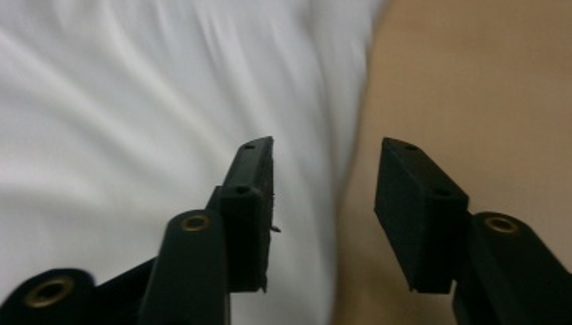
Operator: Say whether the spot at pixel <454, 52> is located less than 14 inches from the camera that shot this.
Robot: yep
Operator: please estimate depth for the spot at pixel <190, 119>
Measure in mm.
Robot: The camera is 191 millimeters from the spot at pixel <190, 119>.
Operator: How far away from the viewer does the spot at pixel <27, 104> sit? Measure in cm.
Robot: It's about 21 centimeters away.
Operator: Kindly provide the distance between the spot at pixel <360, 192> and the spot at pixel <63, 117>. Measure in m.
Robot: I get 0.17 meters.
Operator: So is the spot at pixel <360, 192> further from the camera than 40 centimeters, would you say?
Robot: nope
